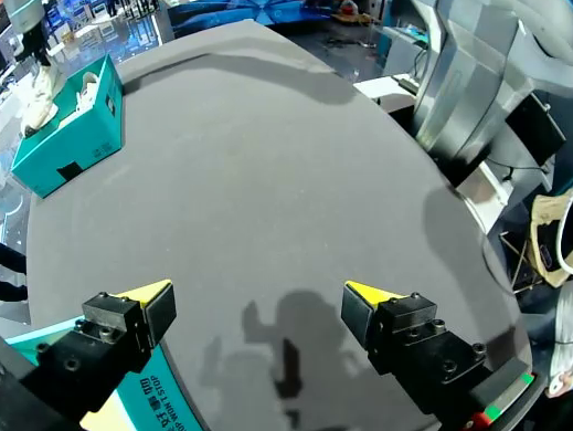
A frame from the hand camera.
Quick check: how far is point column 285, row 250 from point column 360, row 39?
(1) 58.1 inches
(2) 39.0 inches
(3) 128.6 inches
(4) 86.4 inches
3
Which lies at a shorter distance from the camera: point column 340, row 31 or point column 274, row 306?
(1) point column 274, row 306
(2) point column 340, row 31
1
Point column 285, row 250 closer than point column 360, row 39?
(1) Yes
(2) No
1
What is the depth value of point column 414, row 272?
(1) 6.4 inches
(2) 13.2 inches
2
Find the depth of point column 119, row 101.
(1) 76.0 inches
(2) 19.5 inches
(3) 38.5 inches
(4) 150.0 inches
2
